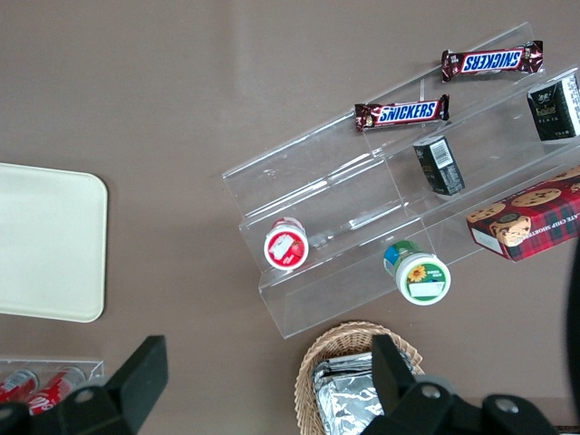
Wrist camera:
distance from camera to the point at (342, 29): 0.539 meters
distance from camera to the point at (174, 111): 0.562 meters
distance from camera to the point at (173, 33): 0.542 meters
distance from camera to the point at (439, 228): 0.522 meters
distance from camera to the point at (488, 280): 0.600 meters
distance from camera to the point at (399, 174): 0.577 meters
